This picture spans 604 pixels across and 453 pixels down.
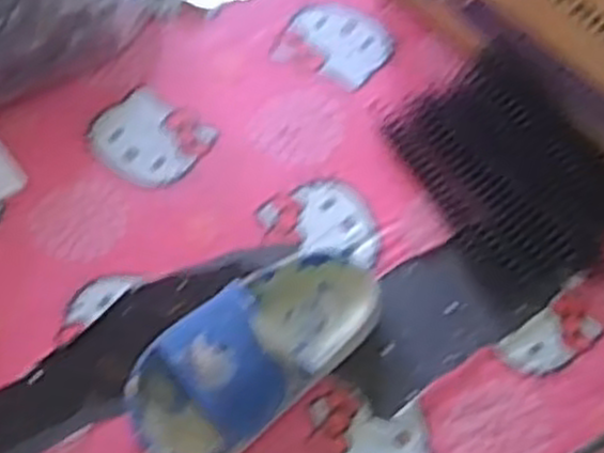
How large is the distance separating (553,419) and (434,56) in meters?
0.294

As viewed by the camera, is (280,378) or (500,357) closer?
(280,378)

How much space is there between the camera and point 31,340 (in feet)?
1.651

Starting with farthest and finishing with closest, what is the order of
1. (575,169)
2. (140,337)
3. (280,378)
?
1. (575,169)
2. (140,337)
3. (280,378)

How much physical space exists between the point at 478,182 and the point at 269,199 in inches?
5.69

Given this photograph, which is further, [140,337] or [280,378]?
[140,337]

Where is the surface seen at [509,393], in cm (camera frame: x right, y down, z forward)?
(13.3, 10.8, 51.6)

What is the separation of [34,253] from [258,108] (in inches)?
7.65

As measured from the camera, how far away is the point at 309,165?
591 millimetres

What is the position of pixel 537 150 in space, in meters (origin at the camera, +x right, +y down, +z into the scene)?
(0.163, -0.050, 0.590)

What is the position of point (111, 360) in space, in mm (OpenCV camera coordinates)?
(-122, 86, 503)

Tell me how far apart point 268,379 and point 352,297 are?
0.089m

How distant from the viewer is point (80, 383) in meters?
0.494

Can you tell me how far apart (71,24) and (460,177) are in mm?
288

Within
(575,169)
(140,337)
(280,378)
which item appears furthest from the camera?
(575,169)

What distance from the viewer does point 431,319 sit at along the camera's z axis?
0.540 meters

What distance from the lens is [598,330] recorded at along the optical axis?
540 millimetres

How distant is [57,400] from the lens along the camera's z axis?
1.598 ft

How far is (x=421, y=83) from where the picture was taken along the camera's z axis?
63.6cm

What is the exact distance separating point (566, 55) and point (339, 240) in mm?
198

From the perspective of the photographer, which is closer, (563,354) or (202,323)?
(202,323)

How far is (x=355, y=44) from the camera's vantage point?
2.140 feet

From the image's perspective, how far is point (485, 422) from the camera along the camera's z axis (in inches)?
19.88
